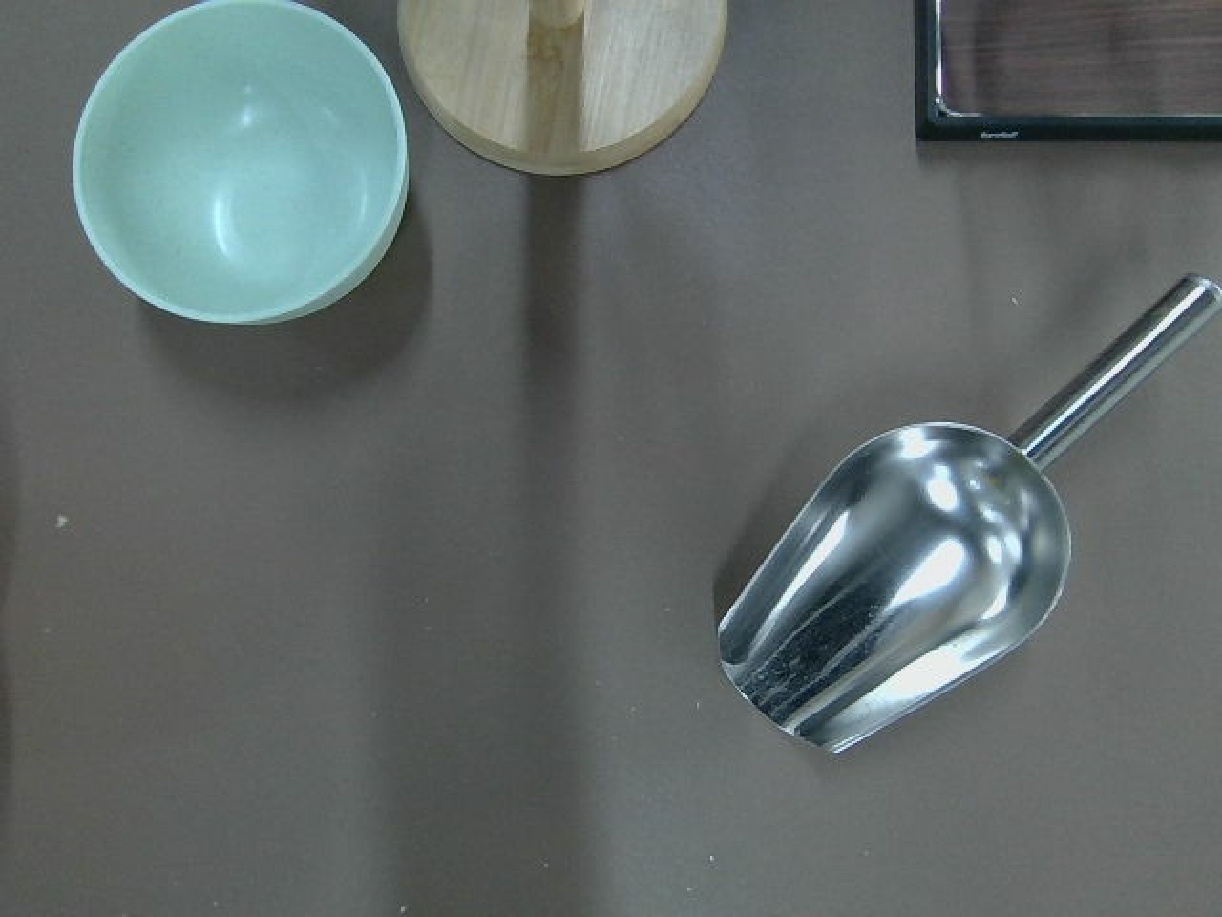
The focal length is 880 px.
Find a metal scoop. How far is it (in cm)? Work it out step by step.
Pixel: (900, 583)
Endpoints: (937, 423), (1053, 609)
Size in pixels = sqrt((1053 - 937)^2 + (609 - 423)^2) = 219 px
True size ≈ 8.5 cm
Distance = focal length * true size / size in pixels = 880 * 8.5 / 219 = 34.2 cm
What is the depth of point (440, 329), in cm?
39.8
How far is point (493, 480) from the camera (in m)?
0.392
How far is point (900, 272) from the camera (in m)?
0.392
